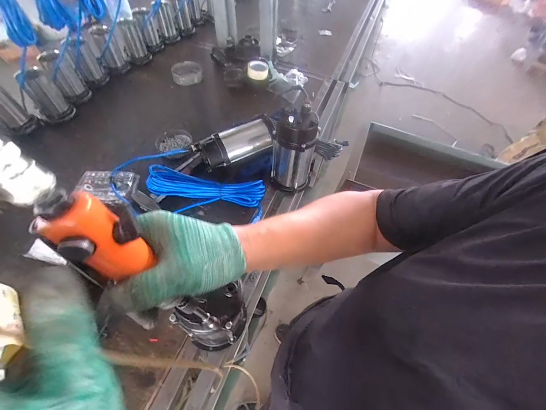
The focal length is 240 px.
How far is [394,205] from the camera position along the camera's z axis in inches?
13.13

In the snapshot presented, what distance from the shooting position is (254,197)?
78.8cm

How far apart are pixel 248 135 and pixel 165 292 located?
71.9 cm

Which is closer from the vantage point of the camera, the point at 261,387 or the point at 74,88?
the point at 74,88

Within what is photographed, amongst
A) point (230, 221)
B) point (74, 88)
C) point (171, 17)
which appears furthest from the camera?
point (171, 17)

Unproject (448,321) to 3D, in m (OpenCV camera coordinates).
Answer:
(0.131, 0.087, 0.183)

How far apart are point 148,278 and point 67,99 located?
1.21m

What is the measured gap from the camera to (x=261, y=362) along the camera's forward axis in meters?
1.19

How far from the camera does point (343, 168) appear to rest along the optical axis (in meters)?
1.73

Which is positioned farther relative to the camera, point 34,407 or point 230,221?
point 230,221

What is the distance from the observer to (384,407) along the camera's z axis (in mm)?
192

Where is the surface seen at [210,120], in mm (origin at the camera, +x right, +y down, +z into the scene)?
(-289, -388, 1120)

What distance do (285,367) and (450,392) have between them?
0.956ft

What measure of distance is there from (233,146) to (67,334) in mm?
760

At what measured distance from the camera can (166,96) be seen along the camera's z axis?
116.2 centimetres

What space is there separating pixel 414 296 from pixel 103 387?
9.40 inches

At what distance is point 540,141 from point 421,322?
250.6 centimetres

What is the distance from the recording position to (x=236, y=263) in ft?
0.77

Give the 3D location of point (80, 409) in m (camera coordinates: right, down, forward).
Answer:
(-0.094, 0.099, 0.118)

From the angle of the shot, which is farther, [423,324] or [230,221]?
[230,221]

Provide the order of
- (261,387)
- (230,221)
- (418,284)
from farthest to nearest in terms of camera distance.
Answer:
(261,387) → (230,221) → (418,284)

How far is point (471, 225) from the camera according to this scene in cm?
23.4

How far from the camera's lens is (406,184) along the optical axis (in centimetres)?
122.4
